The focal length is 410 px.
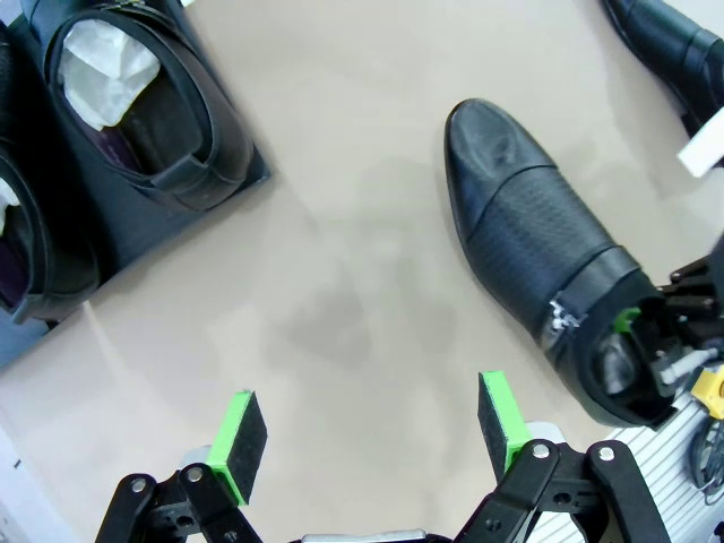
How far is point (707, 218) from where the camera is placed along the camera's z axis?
343 millimetres

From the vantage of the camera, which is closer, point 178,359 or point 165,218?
point 165,218

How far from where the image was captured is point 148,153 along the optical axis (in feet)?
0.73

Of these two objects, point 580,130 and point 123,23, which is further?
point 580,130

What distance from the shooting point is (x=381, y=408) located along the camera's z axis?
340mm

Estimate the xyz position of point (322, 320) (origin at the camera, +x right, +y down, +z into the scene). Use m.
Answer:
(-0.034, 0.035, 0.336)

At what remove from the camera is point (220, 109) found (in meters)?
0.20

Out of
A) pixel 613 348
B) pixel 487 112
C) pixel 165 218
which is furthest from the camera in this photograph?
pixel 487 112

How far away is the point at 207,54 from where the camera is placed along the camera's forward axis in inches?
12.72

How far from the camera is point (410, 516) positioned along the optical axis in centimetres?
34.5

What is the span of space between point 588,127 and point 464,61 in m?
0.14

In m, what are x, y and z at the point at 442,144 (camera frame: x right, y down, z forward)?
(0.067, -0.114, 0.333)

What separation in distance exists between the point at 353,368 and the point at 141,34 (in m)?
0.29

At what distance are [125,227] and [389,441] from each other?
0.28 m

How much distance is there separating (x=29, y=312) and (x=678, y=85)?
0.58m

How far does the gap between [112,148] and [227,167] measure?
3.04 inches

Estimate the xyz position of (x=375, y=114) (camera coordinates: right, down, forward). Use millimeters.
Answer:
(9, -139, 330)

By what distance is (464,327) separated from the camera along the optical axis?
1.114ft

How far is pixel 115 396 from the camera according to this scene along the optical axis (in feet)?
1.09

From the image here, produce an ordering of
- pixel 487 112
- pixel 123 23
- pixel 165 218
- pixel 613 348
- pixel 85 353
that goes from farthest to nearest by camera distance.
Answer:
pixel 85 353, pixel 487 112, pixel 165 218, pixel 613 348, pixel 123 23

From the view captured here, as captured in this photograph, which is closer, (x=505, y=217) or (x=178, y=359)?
(x=505, y=217)

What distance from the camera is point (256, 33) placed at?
323 mm

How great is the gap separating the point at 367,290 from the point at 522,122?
205 mm
